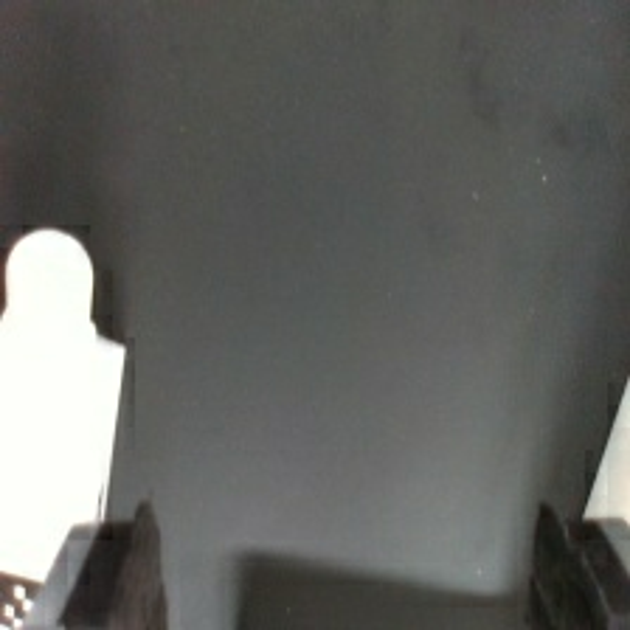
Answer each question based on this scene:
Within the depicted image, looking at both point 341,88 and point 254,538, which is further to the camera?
point 254,538

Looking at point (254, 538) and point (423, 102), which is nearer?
point (423, 102)

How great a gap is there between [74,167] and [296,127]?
0.069 m

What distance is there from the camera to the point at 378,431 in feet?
0.584

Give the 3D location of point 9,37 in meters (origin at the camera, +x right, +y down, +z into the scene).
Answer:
(-0.088, -0.044, 0.126)

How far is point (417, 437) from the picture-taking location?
0.181 meters

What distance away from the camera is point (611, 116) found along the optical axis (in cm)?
15.6

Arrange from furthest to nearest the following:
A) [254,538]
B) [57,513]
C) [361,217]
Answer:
[254,538]
[361,217]
[57,513]

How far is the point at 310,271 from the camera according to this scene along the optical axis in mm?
157

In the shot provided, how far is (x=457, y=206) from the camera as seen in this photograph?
0.157 metres

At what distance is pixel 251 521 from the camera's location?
182 mm

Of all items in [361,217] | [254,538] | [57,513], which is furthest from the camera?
[254,538]

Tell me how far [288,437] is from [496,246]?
0.289 ft

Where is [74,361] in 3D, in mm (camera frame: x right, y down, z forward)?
(-65, 8, 119)

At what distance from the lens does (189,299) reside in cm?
15.3

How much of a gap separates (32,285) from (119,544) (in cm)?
6.2

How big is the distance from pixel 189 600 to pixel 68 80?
4.82 inches

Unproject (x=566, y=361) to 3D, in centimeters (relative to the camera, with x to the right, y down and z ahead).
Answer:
(10.0, 1.2, 18.1)

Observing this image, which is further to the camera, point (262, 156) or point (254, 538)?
point (254, 538)

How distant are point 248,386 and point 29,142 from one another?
0.268 ft

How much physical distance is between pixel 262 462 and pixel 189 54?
8.9 cm

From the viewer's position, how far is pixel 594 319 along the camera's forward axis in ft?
0.582

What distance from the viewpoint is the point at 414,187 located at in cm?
15.4
